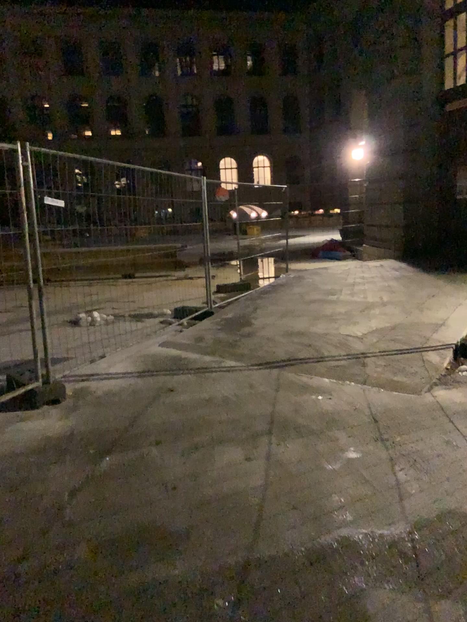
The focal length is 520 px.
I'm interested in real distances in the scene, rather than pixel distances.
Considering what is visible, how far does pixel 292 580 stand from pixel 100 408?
2265 mm

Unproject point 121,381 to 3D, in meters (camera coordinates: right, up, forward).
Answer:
(-0.96, -0.67, 4.48)

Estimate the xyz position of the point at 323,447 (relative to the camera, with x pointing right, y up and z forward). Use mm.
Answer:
(554, -871, 3152)

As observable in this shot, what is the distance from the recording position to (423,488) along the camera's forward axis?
2.66m

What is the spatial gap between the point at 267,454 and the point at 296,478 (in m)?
0.33

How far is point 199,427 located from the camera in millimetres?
3514

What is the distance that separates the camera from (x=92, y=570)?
6.88 ft

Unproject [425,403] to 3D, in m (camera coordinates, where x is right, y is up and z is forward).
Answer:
(1.41, -0.73, 3.79)

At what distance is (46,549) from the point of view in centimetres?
224

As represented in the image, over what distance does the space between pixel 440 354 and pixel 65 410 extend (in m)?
3.37

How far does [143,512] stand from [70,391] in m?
1.99

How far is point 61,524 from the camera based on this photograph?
7.93 ft

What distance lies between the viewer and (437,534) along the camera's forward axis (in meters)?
2.28

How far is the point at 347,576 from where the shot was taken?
2.03 metres

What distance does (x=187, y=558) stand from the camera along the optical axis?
7.09 feet

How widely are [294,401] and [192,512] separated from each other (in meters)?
1.65

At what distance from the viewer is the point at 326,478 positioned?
109 inches
